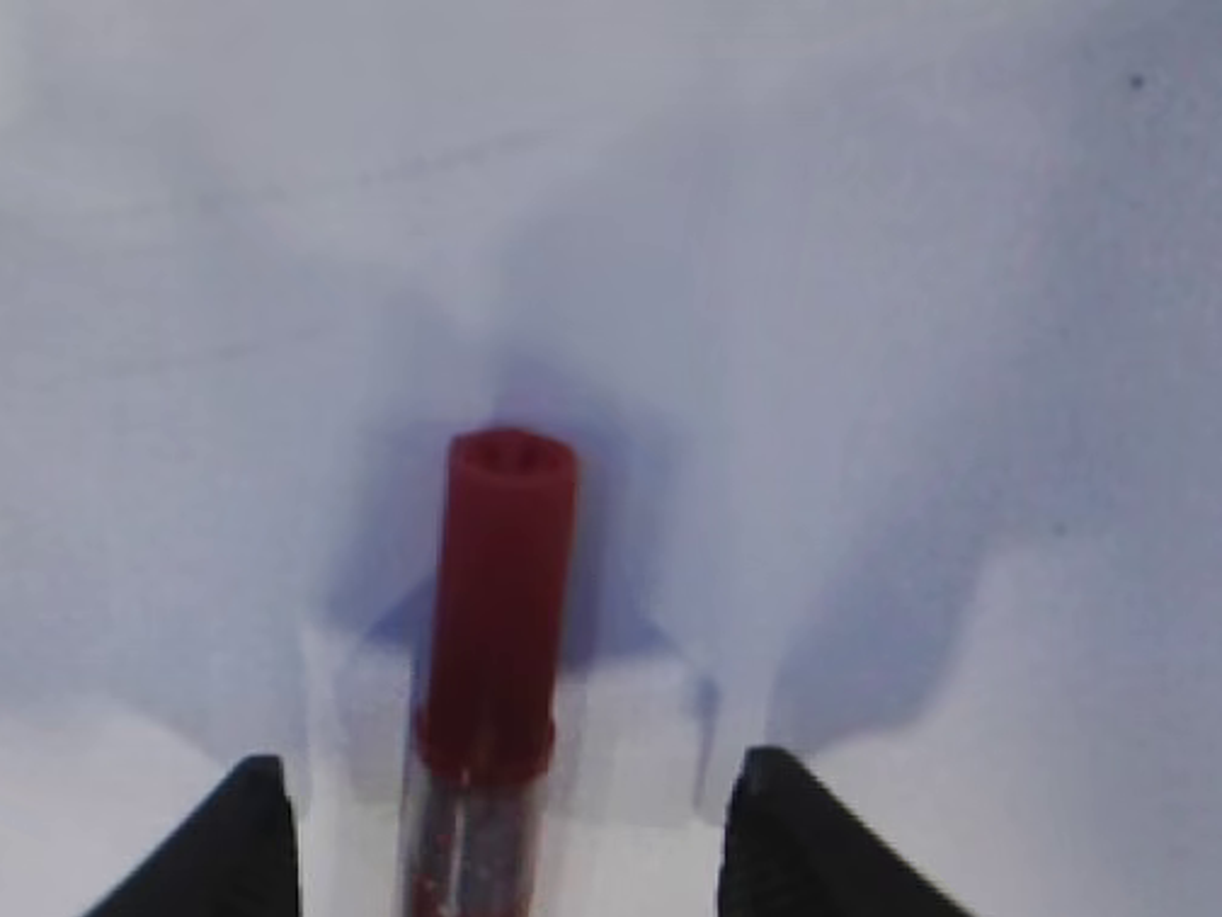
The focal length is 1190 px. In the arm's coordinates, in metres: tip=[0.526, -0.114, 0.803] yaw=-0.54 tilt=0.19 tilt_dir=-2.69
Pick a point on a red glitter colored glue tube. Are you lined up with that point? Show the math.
Red glitter colored glue tube: at (481, 828)
Where the gripper would land: (503, 787)
Offset right in the picture ≈ -0.001 m
Offset up in the picture ≈ 0.000 m
Picture right, in the arm's axes = (cos(yaw), sin(yaw)) = (cos(-0.54), sin(-0.54)) = (0.858, -0.514)
Picture up, in the arm's axes = (-sin(yaw), cos(yaw)) = (0.514, 0.858)
Move = offset right · picture right + offset up · picture up = -0.001 · (0.858, -0.514) + 0.000 · (0.514, 0.858) = (-0.001, 0.001) m
New position = tip + move = (0.526, -0.114) + (-0.001, 0.001) = (0.525, -0.113) m
Distance to move = √((-0.001)² + 0.001²) = 0.001 m
Lined up (within 0.02 m)? 0.001 < 0.02, so yes
